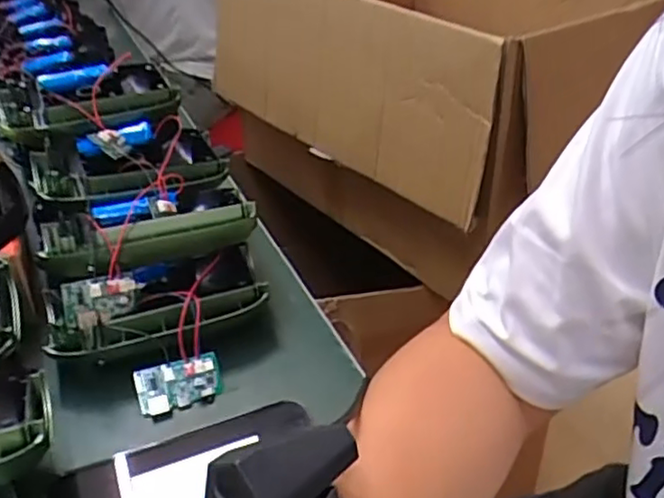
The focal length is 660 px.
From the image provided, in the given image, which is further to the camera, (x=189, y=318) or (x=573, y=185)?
(x=189, y=318)

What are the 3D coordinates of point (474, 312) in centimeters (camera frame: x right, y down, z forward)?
(8.4, 3.7, 38.6)

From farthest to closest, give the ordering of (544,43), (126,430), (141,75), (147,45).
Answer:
(147,45)
(141,75)
(544,43)
(126,430)

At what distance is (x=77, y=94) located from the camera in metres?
0.610

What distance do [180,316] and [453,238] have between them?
1.105 feet

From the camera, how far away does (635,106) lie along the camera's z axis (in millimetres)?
309

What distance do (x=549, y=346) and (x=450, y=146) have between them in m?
0.372

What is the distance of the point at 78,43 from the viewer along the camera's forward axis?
3.375 ft

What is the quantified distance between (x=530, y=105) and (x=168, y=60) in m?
0.952

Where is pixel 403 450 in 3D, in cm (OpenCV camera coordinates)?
(3.5, 9.9, 32.3)

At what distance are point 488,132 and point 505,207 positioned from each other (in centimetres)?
7.9

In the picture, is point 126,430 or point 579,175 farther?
point 126,430

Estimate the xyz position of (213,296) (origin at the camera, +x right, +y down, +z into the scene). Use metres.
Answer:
(-0.086, 0.034, 0.481)

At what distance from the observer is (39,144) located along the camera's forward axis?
0.587 m

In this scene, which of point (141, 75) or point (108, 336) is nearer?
point (108, 336)

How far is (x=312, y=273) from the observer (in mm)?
1082

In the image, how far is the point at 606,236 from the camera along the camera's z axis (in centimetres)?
32.2

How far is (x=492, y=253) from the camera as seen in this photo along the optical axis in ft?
1.345

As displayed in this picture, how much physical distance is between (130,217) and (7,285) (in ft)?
0.370

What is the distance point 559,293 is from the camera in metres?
0.346

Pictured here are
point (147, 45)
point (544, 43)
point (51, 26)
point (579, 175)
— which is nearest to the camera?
point (579, 175)

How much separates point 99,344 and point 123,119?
235 millimetres

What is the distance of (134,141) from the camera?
0.610m
